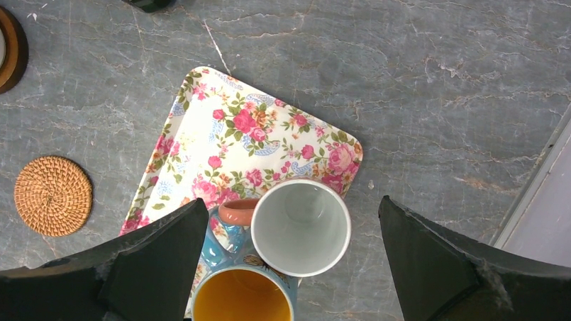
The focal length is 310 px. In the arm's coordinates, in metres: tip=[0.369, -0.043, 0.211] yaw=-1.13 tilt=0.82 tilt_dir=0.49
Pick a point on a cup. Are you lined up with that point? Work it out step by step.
Cup: pixel (298, 219)
Spot straight below the gripper: (299, 183)
Error right in the picture ≈ -0.005 m
Error up in the picture ≈ -0.050 m
Picture right, in the arm's axes = (cos(yaw), sin(yaw)) = (cos(-1.13), sin(-1.13)) = (0.427, -0.904)
Picture up, in the arm's axes = (-sin(yaw), cos(yaw)) = (0.904, 0.427)
Move = error right * picture right + error up * picture up = -0.005 * (0.427, -0.904) + (-0.050) * (0.904, 0.427) = (-0.047, -0.017) m
New position = tip + move = (0.369, -0.043) + (-0.047, -0.017) = (0.322, -0.060) m
Length of the move = sqrt((-0.047)^2 + (-0.017)^2) = 0.050 m
Lined up (within 0.02 m)? 0.050 >= 0.02, so no
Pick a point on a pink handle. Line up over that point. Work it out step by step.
Pink handle: pixel (235, 210)
Spot straight below the gripper: (299, 183)
Error right in the picture ≈ -0.057 m
Error up in the picture ≈ -0.026 m
Picture right, in the arm's axes = (cos(yaw), sin(yaw)) = (cos(-1.13), sin(-1.13)) = (0.427, -0.904)
Picture up, in the arm's axes = (-sin(yaw), cos(yaw)) = (0.904, 0.427)
Move = error right * picture right + error up * picture up = -0.057 * (0.427, -0.904) + (-0.026) * (0.904, 0.427) = (-0.048, 0.040) m
New position = tip + move = (0.369, -0.043) + (-0.048, 0.040) = (0.321, -0.003) m
Length of the move = sqrt((-0.048)^2 + 0.040^2) = 0.062 m
Lined up to begin with (within 0.02 m)? 0.062 >= 0.02, so no
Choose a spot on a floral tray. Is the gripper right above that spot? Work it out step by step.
Floral tray: pixel (240, 142)
Spot straight below the gripper: (299, 183)
Error right in the picture ≈ -0.071 m
Error up in the picture ≈ 0.036 m
Picture right, in the arm's axes = (cos(yaw), sin(yaw)) = (cos(-1.13), sin(-1.13)) = (0.427, -0.904)
Picture up, in the arm's axes = (-sin(yaw), cos(yaw)) = (0.904, 0.427)
Move = error right * picture right + error up * picture up = -0.071 * (0.427, -0.904) + 0.036 * (0.904, 0.427) = (0.002, 0.080) m
New position = tip + move = (0.369, -0.043) + (0.002, 0.080) = (0.371, 0.037) m
Length of the move = sqrt(0.002^2 + 0.080^2) = 0.080 m
Lined up (within 0.02 m)? 0.080 >= 0.02, so no
